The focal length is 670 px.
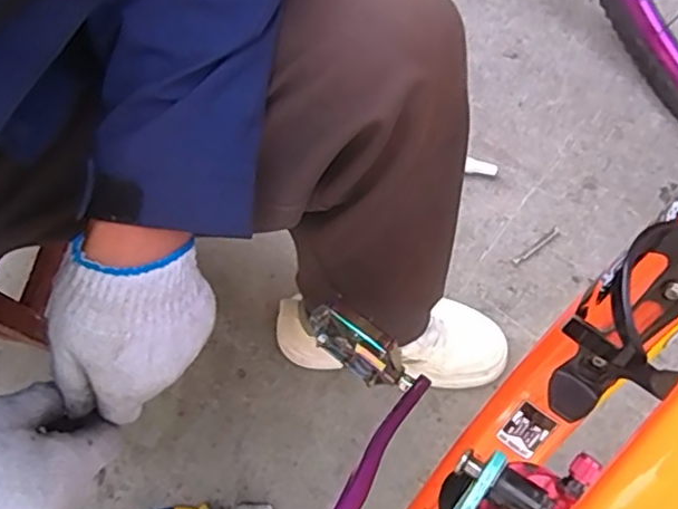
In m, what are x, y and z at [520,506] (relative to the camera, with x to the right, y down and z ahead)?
(0.070, 0.097, 0.255)

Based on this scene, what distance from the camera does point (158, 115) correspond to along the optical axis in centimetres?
37.2

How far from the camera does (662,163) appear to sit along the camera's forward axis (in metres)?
0.95

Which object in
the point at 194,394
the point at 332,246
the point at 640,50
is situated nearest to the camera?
the point at 332,246

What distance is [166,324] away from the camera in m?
0.41

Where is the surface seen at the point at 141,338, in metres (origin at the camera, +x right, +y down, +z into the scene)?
(-0.117, 0.050, 0.397)

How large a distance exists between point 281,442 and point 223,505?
3.90 inches

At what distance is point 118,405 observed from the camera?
1.379ft

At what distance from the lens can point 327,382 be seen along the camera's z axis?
83.6 centimetres

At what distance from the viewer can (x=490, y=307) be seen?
0.89 meters

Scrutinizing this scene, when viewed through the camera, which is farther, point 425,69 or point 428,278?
point 428,278

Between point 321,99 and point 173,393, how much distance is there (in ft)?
1.77

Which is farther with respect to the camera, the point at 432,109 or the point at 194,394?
the point at 194,394

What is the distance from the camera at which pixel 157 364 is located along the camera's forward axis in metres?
0.41

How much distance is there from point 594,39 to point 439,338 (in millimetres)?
558

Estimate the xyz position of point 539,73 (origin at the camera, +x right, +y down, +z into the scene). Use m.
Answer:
(0.294, -0.265, 1.005)

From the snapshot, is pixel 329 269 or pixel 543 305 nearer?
pixel 329 269

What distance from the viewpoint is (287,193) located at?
0.44m

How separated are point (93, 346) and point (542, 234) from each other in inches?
26.43

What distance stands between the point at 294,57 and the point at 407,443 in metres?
0.55

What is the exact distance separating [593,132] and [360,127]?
680 mm

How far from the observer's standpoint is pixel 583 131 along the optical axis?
0.98 m

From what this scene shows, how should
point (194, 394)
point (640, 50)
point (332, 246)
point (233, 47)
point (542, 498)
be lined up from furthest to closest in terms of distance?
point (640, 50) → point (194, 394) → point (332, 246) → point (233, 47) → point (542, 498)
